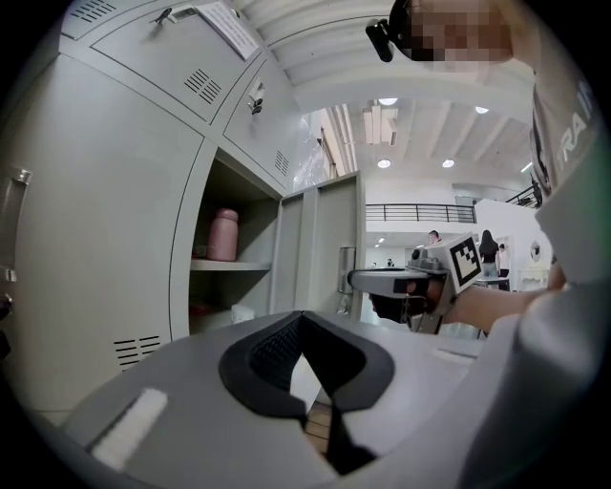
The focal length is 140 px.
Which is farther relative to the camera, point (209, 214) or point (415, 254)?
point (209, 214)

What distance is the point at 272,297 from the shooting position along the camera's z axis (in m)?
0.400

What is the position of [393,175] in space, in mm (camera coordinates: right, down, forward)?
(4054, -3026, 5488)

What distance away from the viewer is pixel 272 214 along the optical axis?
0.465 metres

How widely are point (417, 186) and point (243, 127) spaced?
7635 mm

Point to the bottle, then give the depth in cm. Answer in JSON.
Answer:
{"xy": [223, 234], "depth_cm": 33.7}

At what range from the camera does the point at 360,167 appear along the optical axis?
18.925ft

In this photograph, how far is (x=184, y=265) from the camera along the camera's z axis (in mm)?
179

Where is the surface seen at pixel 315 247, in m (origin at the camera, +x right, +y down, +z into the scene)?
(0.031, 0.013, 0.359)

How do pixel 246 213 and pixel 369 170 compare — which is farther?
pixel 369 170

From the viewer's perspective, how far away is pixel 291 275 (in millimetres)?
395

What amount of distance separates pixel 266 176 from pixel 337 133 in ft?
15.994

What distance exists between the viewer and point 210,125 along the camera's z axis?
19.0 centimetres

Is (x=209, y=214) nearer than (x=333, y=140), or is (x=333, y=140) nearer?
(x=209, y=214)

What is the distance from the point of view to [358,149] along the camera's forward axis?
4.729m

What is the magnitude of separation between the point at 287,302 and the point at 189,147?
1.346 ft

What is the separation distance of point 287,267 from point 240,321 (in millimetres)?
199

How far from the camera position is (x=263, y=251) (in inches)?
18.61
